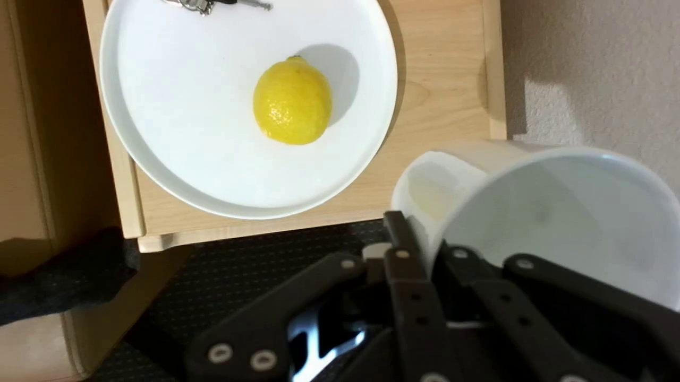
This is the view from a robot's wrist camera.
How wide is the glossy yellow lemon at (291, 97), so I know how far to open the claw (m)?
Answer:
About 0.064 metres, judging by the image.
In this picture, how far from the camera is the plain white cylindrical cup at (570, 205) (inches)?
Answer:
Roughly 7.0 inches.
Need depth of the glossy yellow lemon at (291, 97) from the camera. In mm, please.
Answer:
Approximately 310 millimetres.
